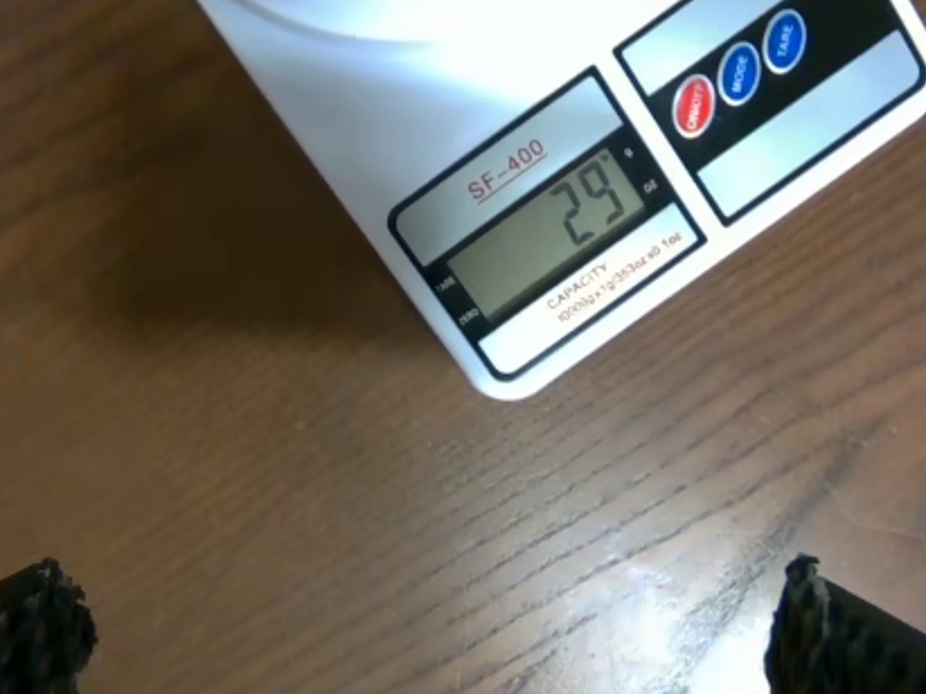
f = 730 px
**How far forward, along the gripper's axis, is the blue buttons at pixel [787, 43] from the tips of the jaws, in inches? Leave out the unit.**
5.4

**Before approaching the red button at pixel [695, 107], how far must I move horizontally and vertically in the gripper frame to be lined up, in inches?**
2.7 to the right; 1.9 up

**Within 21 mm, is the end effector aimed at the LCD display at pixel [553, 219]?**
No.

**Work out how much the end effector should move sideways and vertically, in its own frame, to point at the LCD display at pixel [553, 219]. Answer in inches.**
1.3 to the right; 0.8 up

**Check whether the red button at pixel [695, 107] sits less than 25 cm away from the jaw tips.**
Yes.

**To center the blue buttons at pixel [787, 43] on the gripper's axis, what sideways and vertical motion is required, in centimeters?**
9.3 to the right; 6.3 up

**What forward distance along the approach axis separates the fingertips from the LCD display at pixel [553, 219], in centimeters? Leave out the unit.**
11.9

